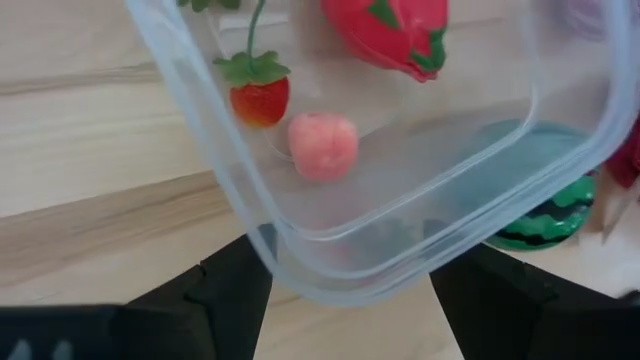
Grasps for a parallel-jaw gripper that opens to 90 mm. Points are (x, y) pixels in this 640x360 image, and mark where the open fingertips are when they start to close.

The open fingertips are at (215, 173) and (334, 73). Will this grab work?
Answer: Yes

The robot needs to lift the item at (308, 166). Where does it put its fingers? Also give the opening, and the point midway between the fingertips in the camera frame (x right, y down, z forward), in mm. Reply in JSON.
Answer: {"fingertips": [[239, 157], [314, 86]], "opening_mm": 46, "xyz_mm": [-20, -27, 142]}

